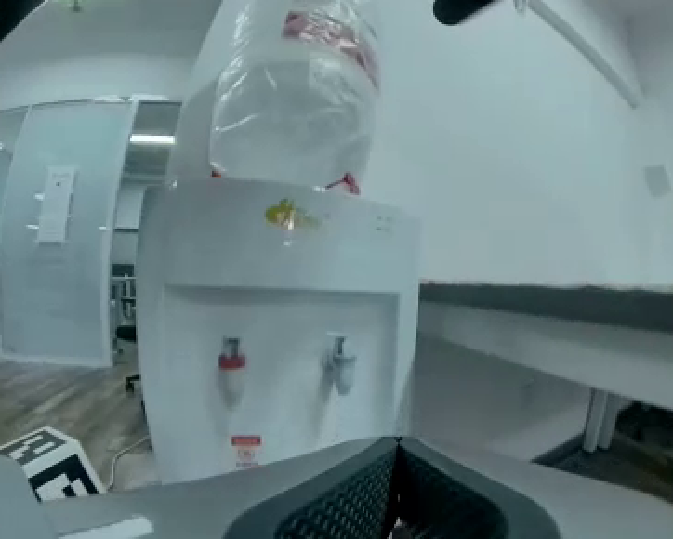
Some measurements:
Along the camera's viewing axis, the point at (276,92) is 306 mm out.
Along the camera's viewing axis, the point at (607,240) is 863 mm out.
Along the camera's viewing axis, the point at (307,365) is 306 mm out.
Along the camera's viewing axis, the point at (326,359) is 310 mm out.
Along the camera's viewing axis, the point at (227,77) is 334 mm out.
